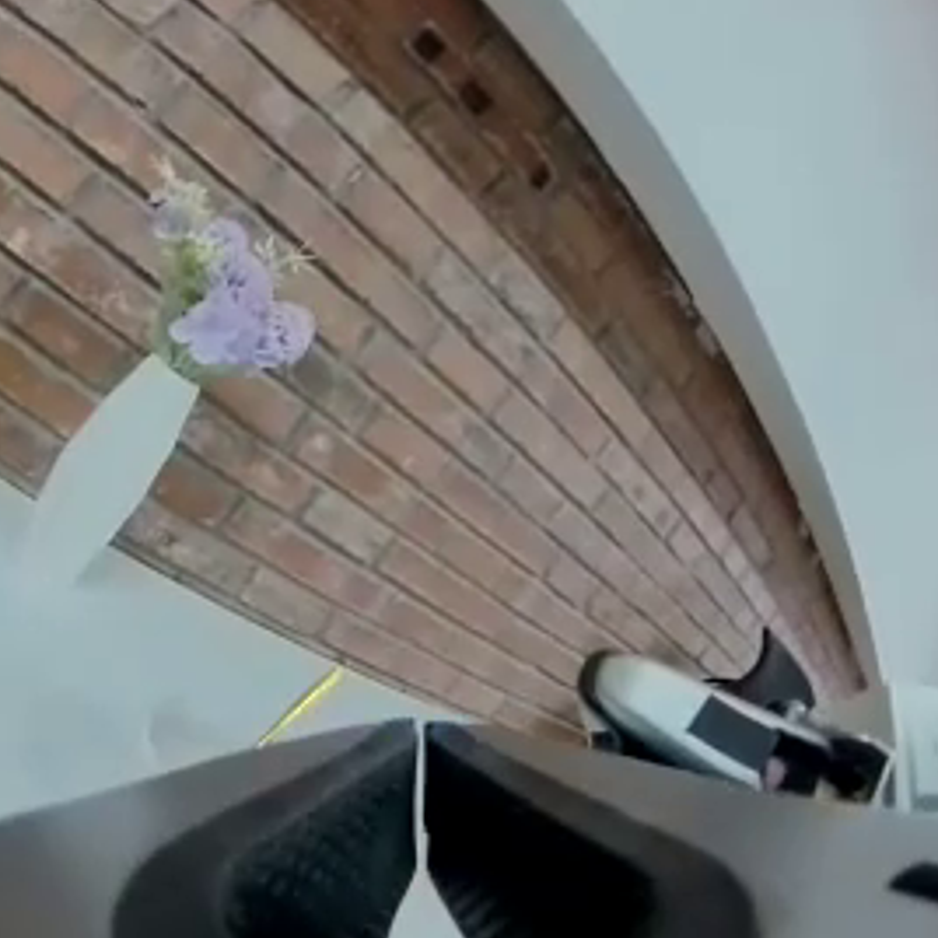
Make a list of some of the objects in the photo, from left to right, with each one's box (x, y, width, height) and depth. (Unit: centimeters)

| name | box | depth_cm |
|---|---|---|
| white vase | [21, 354, 179, 241] | 39.3 |
| purple flower | [168, 220, 147, 151] | 35.0 |
| white black device | [578, 634, 311, 168] | 17.5 |
| black chair | [710, 630, 106, 84] | 84.5 |

